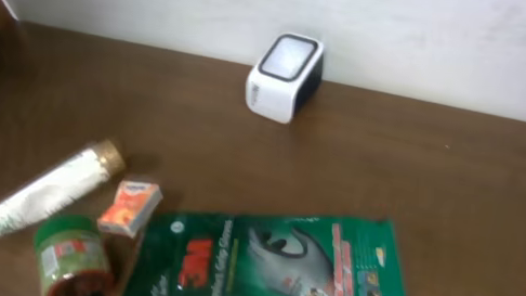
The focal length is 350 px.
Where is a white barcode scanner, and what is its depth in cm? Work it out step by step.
Pixel: (285, 77)
Edge pixels: (257, 113), (315, 40)
Span in pixels = sqrt((315 - 257)^2 + (113 - 40)^2) = 93 px
Physical span ≈ 14.4 cm
Distance = focal length * physical span / span in pixels = 350 * 14.4 / 93 = 54.2 cm
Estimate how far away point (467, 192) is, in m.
0.454
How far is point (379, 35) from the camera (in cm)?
54.8
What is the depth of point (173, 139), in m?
0.555
